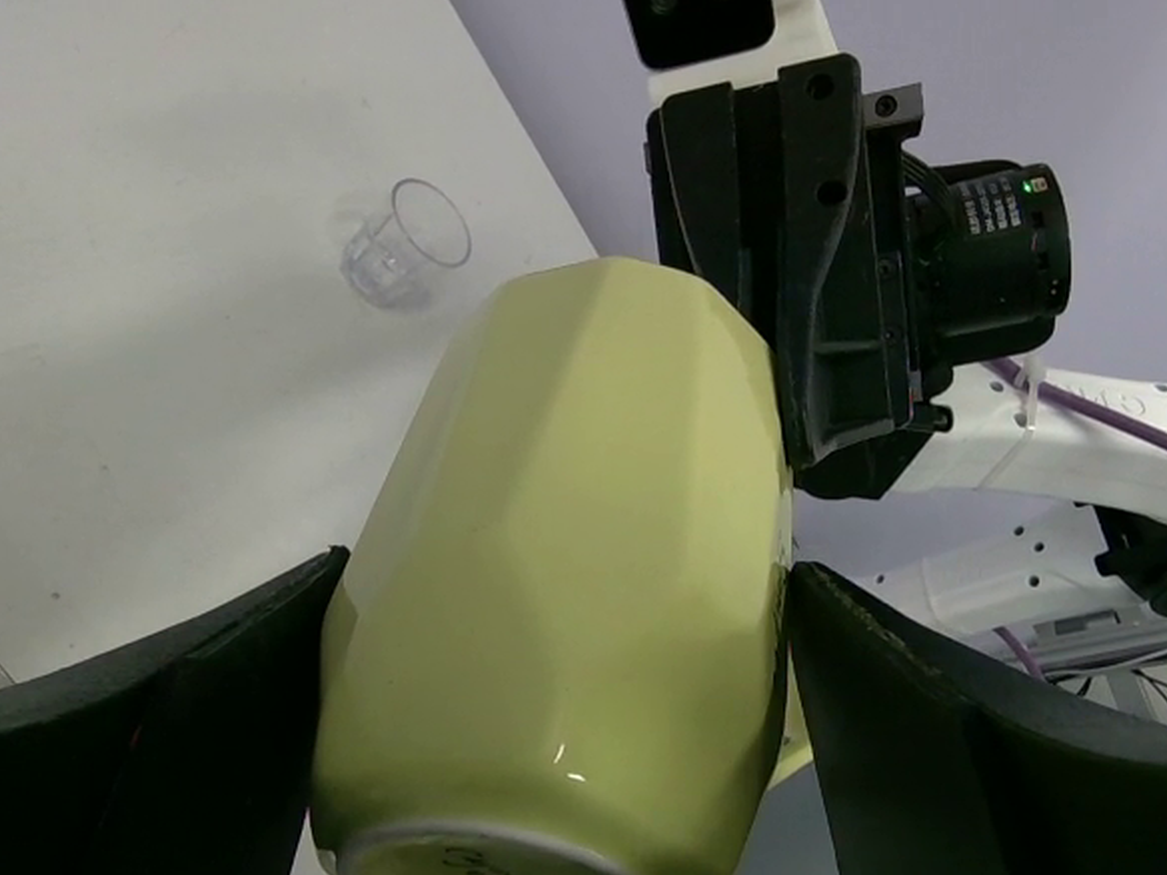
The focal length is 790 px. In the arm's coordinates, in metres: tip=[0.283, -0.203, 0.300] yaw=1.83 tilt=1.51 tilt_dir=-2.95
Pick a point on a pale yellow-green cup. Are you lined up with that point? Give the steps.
Pale yellow-green cup: pixel (550, 740)
Spot straight below the gripper: (571, 573)
Offset right in the picture: about -0.028 m
Offset up in the picture: about -0.042 m
Picture right, in the arm's axes = (cos(yaw), sin(yaw)) = (cos(1.83), sin(1.83)) = (-0.256, 0.967)
Picture up, in the arm's axes = (-sin(yaw), cos(yaw)) = (-0.967, -0.256)
Move = offset right * picture right + offset up * picture up = -0.028 * (-0.256, 0.967) + (-0.042) * (-0.967, -0.256) = (0.048, -0.016) m
Goal = tip + move = (0.283, -0.203) + (0.048, -0.016) = (0.331, -0.219) m
Length of the move = sqrt(0.048^2 + (-0.016)^2) = 0.051 m
Lined up (within 0.02 m)? 0.051 >= 0.02, so no
